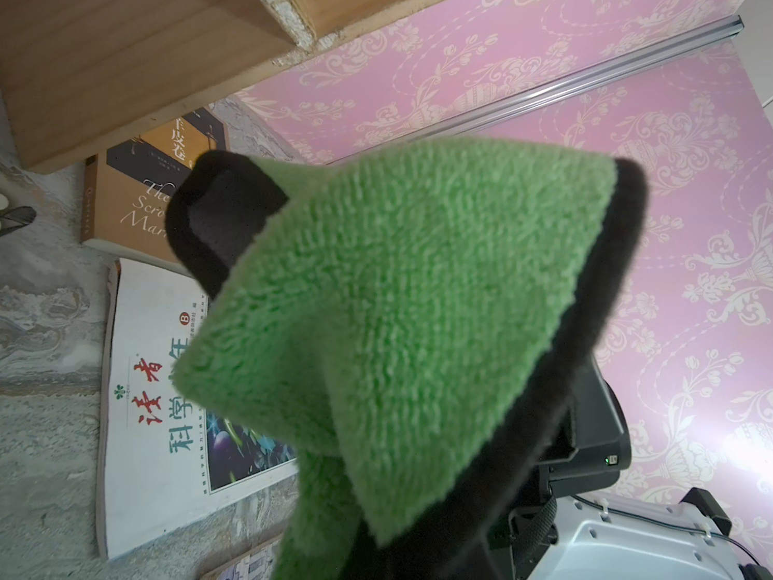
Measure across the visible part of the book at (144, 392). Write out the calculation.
True size ≈ 16.4 cm
Edges: (108, 316), (204, 516)
Apparent size = sqrt((204 - 108)^2 + (516 - 316)^2) = 222 px
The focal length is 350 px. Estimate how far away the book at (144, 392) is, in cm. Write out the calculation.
Depth = focal length * true size / apparent size = 350 * 16.4 / 222 = 25.9 cm
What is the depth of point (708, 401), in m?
0.67
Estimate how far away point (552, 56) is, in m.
0.71
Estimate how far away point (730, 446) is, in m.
0.65
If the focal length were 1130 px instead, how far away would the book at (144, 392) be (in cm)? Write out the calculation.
Depth = focal length * true size / apparent size = 1130 * 16.4 / 222 = 83.5 cm
